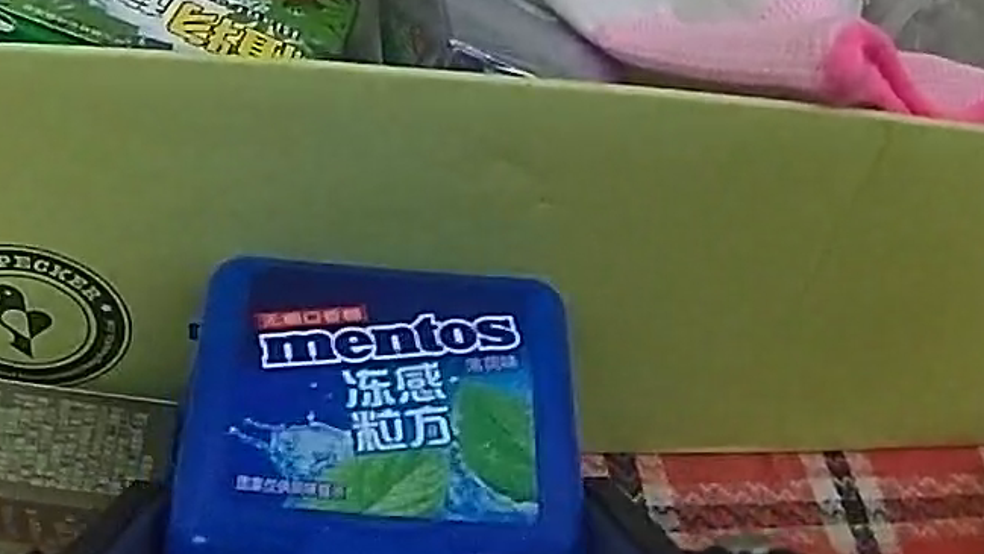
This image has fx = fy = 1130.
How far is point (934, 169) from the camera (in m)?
0.160
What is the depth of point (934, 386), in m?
0.203
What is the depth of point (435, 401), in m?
0.138
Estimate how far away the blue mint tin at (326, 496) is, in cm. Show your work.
Real size: about 4.7 cm
Opposite edges: (174, 484), (580, 516)
Size in the image = sqrt((580 - 174)^2 + (516 - 484)^2) = 407 px
Distance = focal length * real size / size in the image = 1130 * 4.7 / 407 = 13.0 cm
